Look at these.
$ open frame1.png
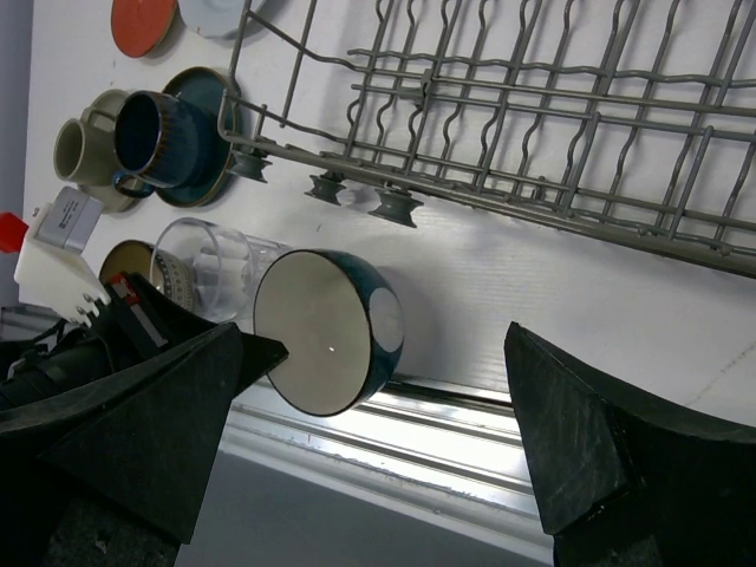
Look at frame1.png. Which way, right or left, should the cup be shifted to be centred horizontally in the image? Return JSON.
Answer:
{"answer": "right"}
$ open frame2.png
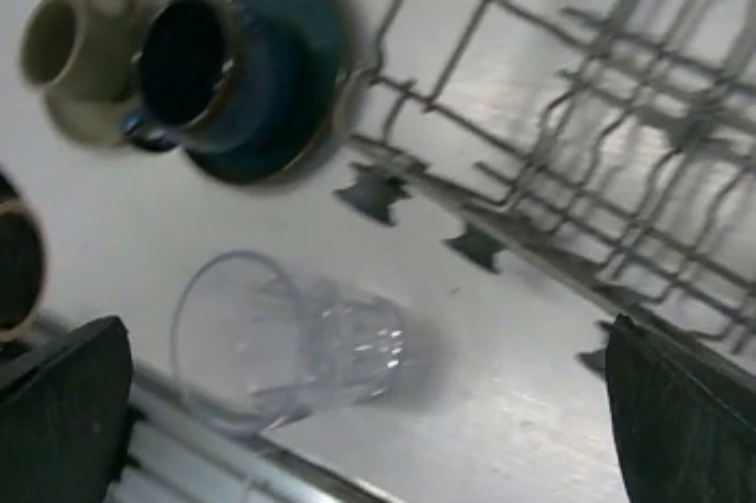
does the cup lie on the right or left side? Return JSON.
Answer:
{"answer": "left"}
